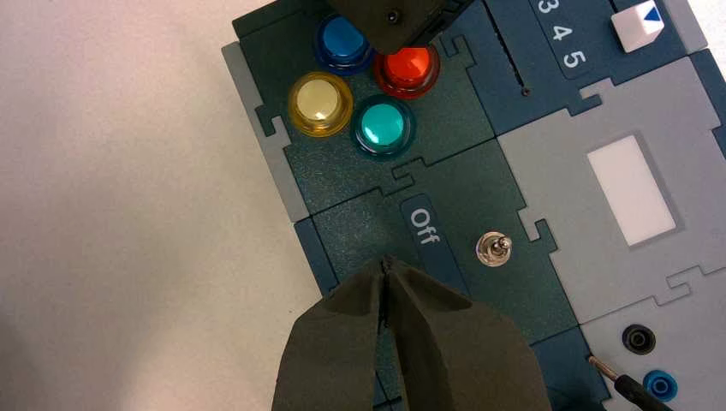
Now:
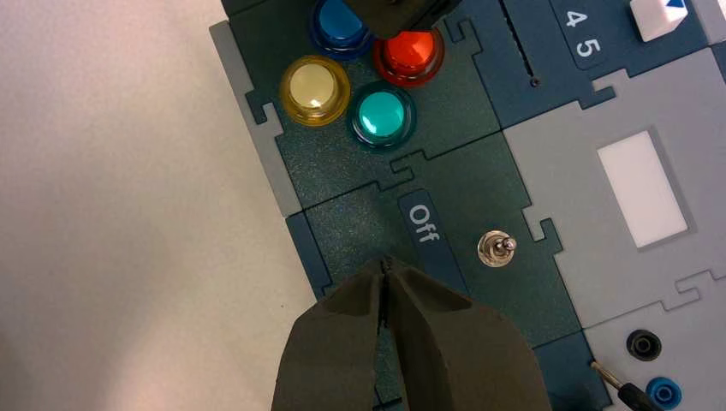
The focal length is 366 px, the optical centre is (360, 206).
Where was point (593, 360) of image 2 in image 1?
[590, 354]
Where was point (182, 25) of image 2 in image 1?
[194, 45]
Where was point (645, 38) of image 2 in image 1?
[627, 49]
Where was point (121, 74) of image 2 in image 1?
[136, 93]
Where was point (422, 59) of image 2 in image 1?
[420, 73]
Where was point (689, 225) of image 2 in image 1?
[677, 224]
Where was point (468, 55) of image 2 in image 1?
[462, 68]
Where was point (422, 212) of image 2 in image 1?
[423, 216]
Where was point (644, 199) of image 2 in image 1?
[633, 199]
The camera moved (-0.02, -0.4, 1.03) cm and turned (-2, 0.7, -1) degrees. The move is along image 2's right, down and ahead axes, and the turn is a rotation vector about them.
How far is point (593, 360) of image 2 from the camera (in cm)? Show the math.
Same point in image 1: (590, 354)
Lens distortion: small
With the camera's turn undone = (590, 354) rotated by (2, -0.7, 1) degrees = (578, 342)
Shift in y = 342 − 360 = -18 px
Pixels from centre = 342 − 206 = 136 px
Depth = (focal length × move down − pixels from centre × move ahead) ÷ shift = (366 × (-0.4) − 136 × 1.03) ÷ (-18) = (-146.4 − 140.08) ÷ (-18) = -286.48 ÷ (-18) = 15.9 cm
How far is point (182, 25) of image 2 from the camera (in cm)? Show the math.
Same point in image 1: (194, 45)
Lens distortion: small
With the camera's turn undone = (194, 45) rotated by (2, -0.7, 1) degrees = (189, 26)
Shift in x = 189 − 182 = 7 px, too small to triangulate
Depth by eye ≈ 26.3 cm
